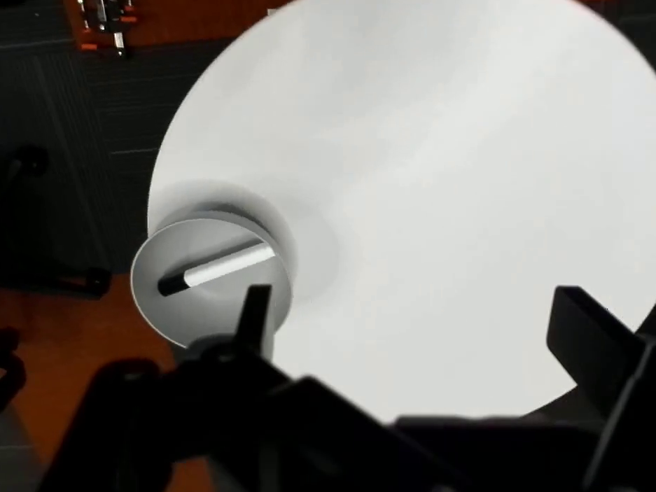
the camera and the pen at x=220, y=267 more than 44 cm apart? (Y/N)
Y
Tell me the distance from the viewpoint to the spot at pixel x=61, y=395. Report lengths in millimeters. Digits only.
1772
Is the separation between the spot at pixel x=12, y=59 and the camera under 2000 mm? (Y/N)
Y
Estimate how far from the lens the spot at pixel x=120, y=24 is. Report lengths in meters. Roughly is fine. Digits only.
1.18
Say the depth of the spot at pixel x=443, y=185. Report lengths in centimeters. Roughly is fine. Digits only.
56
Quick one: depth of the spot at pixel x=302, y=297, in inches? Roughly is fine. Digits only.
25
